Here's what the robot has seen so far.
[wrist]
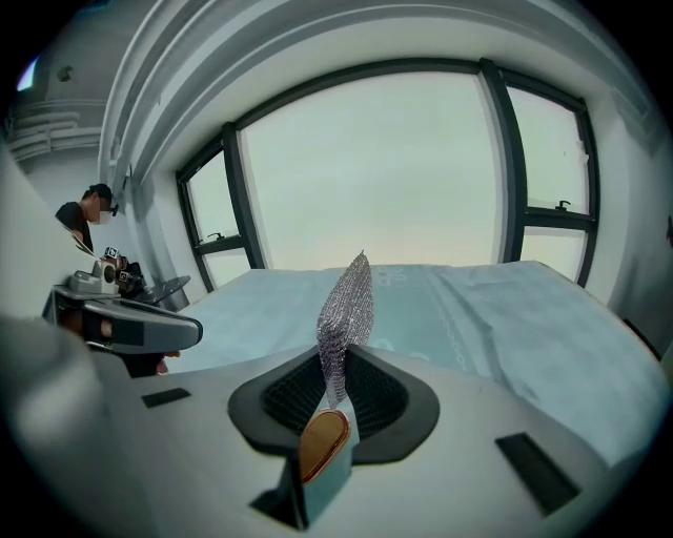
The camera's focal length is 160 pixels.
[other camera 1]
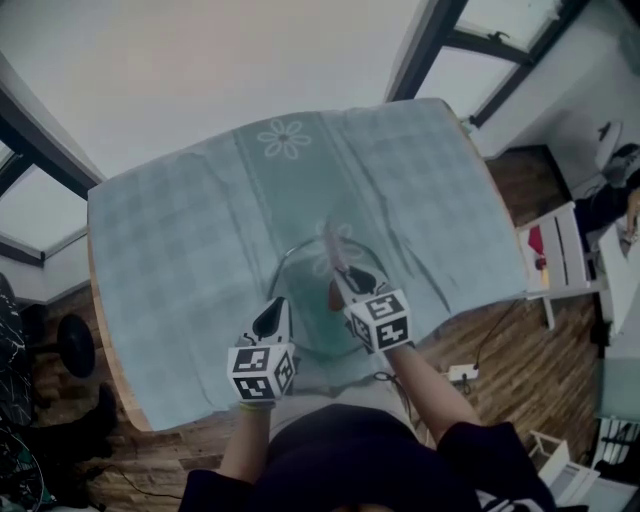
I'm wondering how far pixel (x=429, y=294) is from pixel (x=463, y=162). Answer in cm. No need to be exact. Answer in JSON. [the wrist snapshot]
{"value_cm": 78}

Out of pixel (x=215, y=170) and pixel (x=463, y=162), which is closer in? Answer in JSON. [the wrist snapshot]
{"value": "pixel (x=463, y=162)"}

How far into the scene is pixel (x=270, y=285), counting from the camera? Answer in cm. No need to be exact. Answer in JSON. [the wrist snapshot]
{"value_cm": 59}

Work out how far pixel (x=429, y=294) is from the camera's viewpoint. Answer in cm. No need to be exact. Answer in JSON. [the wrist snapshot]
{"value_cm": 37}

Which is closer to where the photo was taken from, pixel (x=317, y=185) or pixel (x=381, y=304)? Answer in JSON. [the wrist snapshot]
{"value": "pixel (x=381, y=304)"}

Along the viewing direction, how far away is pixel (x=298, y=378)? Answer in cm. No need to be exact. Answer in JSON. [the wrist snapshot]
{"value_cm": 7}

